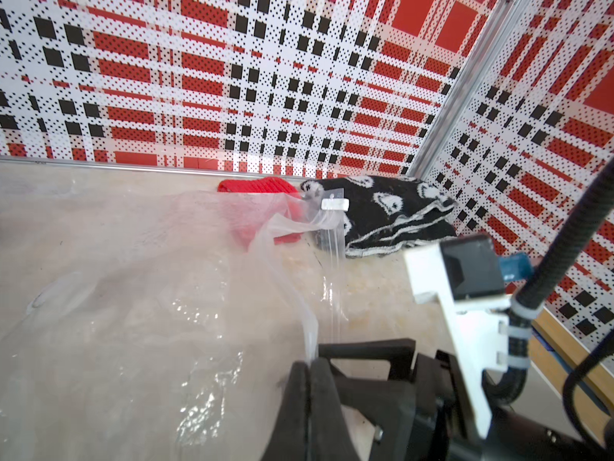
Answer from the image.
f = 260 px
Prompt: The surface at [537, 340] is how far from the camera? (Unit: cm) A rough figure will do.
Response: 34 cm from the camera.

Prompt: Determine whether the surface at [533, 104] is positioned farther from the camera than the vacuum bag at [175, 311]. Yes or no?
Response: Yes.

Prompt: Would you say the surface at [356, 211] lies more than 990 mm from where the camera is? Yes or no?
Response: No.

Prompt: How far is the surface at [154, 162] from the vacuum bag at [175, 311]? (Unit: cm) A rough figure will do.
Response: I get 35 cm.

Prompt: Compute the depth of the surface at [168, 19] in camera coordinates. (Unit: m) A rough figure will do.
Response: I'd say 0.39 m.

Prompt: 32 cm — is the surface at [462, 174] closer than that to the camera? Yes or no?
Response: No.

